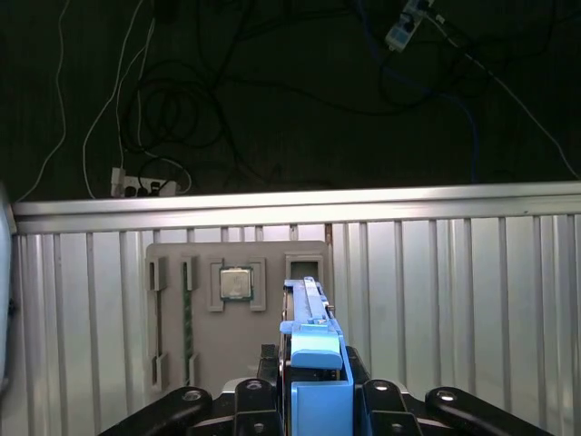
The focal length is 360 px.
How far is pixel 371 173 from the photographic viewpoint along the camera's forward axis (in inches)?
49.52

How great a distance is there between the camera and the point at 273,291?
404 millimetres

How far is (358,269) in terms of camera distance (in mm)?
415

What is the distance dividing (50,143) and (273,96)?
2.687ft

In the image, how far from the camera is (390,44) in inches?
49.13

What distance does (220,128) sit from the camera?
49.67 inches

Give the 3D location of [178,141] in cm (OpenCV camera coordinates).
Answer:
(-39.6, -28.8, 126.5)

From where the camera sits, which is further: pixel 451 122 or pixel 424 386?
pixel 451 122

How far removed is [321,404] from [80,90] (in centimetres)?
148.7

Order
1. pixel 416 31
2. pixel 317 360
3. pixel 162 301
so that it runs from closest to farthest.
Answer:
pixel 317 360, pixel 162 301, pixel 416 31

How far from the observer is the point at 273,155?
4.130 feet

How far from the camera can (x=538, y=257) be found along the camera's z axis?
16.22 inches

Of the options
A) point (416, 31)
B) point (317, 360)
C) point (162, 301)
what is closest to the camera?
point (317, 360)

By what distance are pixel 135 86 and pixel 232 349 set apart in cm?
117.2

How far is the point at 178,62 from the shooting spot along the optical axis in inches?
49.73

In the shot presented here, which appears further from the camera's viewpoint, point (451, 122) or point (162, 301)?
point (451, 122)

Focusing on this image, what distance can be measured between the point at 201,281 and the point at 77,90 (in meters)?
1.223

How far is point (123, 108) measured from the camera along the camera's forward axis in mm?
1270

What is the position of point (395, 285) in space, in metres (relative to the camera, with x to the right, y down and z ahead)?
(0.121, 0.073, 0.415)

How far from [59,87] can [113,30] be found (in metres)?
0.282

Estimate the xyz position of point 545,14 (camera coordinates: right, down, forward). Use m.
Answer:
(0.886, -0.723, 1.237)

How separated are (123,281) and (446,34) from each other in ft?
4.346
